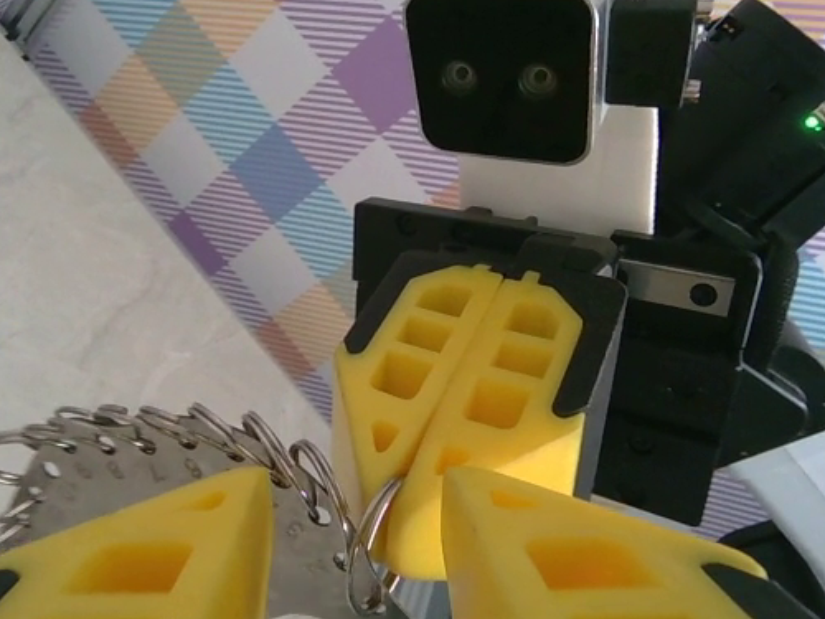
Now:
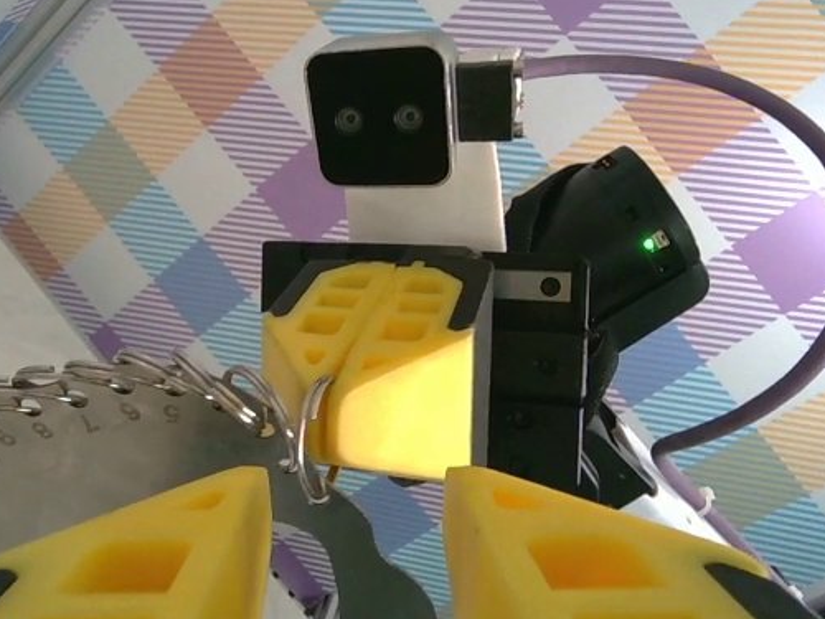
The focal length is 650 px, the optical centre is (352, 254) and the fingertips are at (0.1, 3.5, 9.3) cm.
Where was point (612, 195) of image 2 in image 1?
[747, 74]
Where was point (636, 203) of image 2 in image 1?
[783, 78]
